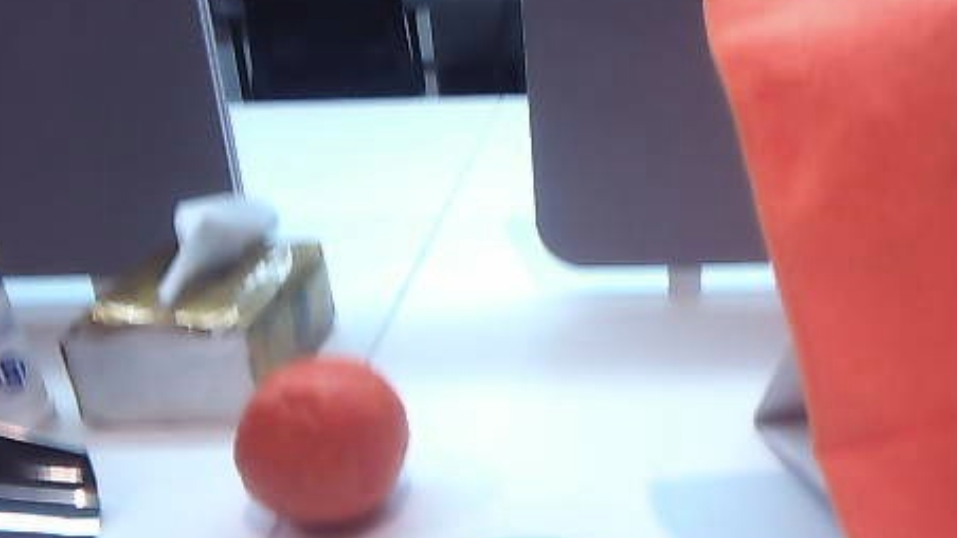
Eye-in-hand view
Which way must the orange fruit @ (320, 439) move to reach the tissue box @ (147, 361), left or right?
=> Left.
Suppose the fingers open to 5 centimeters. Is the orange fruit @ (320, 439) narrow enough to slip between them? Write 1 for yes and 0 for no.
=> 0
